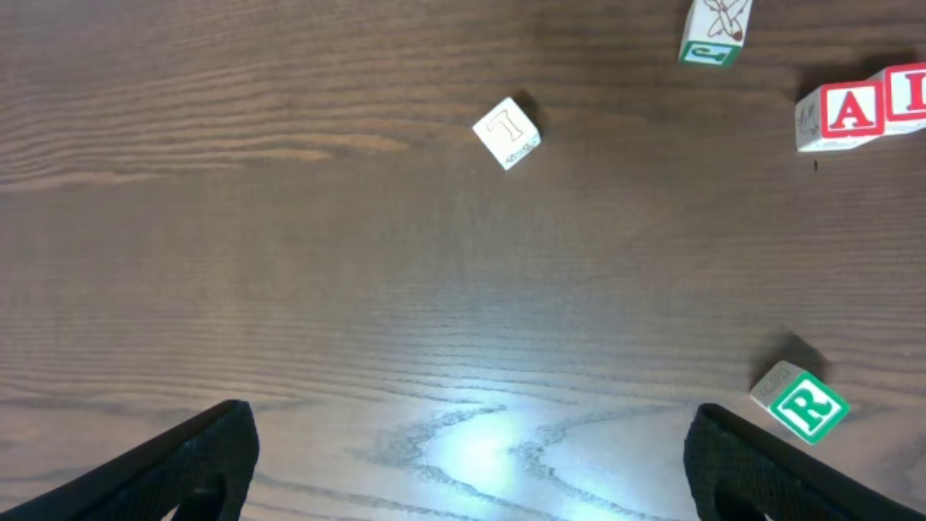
gripper advance to level with the white block @ (841, 113) = 18.6 centimetres
the red-edged block @ (902, 116) offset from the fingertips along pointing direction = 18.2 centimetres
lateral correction for the white block @ (841, 113) = 19.9 centimetres to the right
TCP lateral offset to the red-edged block @ (902, 116) = 22.8 centimetres to the right
hand-cam up/down offset from the gripper's centerline to the red-edged block @ (902, 116) = 3.3 centimetres up
